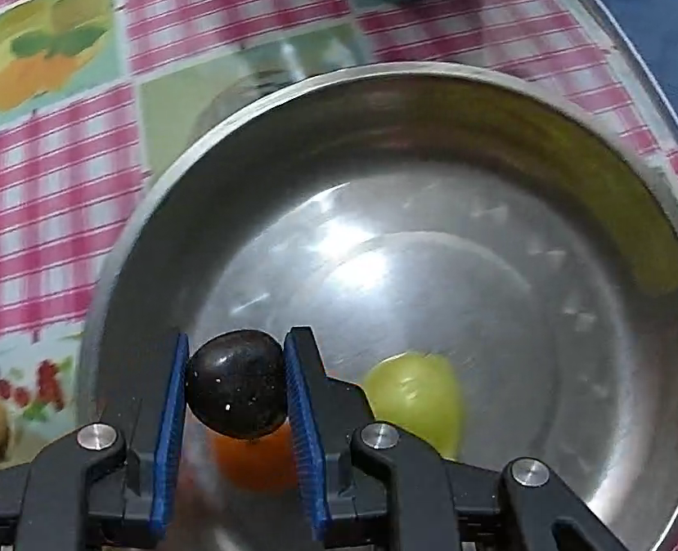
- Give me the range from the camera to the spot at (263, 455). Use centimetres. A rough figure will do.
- 14 centimetres
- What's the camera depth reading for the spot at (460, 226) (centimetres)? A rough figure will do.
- 20 centimetres
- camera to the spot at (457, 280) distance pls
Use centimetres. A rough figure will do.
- 19 centimetres
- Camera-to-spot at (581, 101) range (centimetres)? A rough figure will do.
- 21 centimetres
